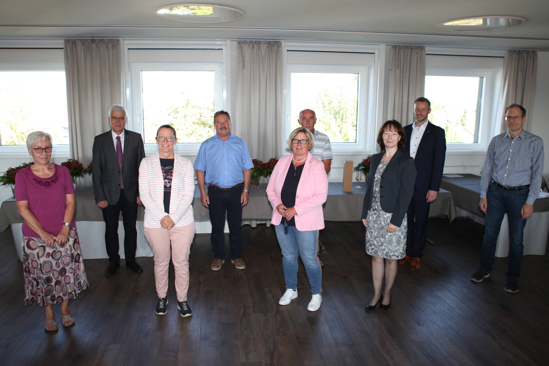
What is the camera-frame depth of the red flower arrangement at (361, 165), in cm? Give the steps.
Edges: (371, 156), (363, 173)
True size parallel to the image plane ≈ 26.2 cm
Size in pixels = √((371 − 363)² + (173 − 156)²) = 19 px
Focal length ≈ 360 px
Distance = focal length × true size / size in pixels = 360 × 26.2 / 19 = 496.4 cm
